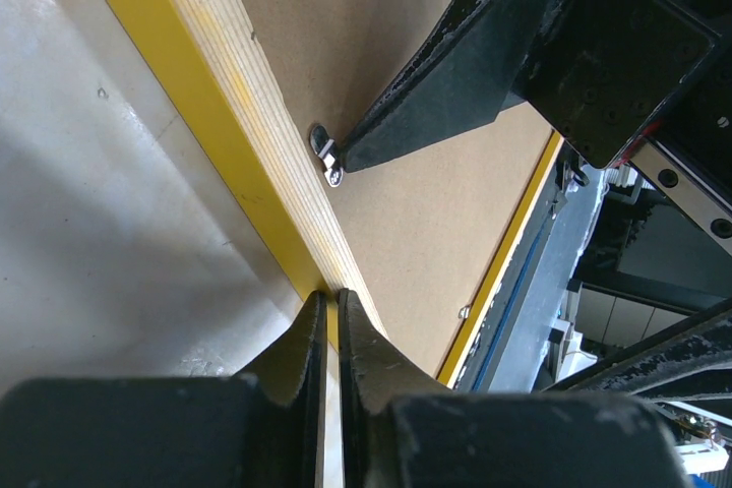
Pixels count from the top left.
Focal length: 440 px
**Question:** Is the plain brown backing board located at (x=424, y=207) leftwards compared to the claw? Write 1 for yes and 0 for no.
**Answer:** 0

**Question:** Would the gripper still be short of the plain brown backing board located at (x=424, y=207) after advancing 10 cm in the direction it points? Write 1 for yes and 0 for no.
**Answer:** 0

